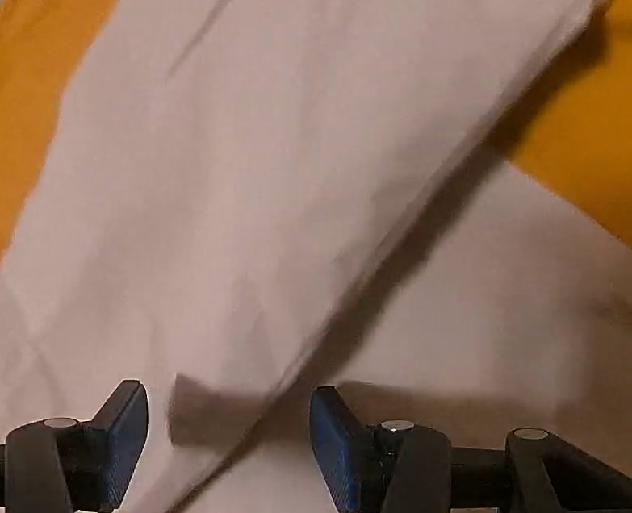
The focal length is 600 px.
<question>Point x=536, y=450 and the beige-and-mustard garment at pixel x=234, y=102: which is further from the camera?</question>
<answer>The beige-and-mustard garment at pixel x=234, y=102</answer>
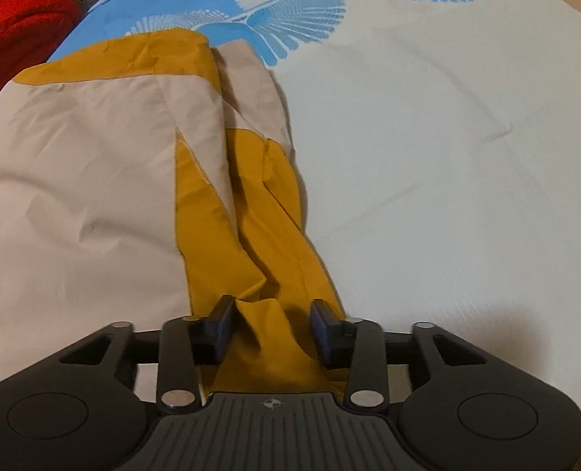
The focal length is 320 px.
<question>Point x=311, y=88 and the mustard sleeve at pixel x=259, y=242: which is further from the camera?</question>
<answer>Point x=311, y=88</answer>
